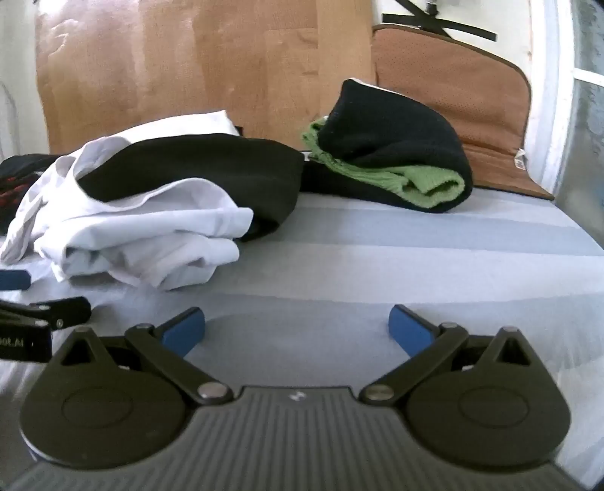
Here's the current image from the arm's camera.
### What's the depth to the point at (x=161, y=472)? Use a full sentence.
From the viewpoint of this photo, the point at (x=161, y=472) is 3.3 centimetres away.

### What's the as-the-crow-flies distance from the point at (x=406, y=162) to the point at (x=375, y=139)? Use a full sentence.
distance from the point at (x=406, y=162) to the point at (x=375, y=139) is roughly 3.9 centimetres

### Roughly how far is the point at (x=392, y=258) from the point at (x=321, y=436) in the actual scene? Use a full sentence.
In the real scene, the point at (x=392, y=258) and the point at (x=321, y=436) are separated by 16.4 centimetres, point to point.

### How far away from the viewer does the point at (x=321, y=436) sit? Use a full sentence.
From where the picture was taken, the point at (x=321, y=436) is about 4.5 centimetres away.

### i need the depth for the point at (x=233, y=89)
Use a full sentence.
In camera coordinates, the point at (x=233, y=89) has a depth of 40.6 centimetres.

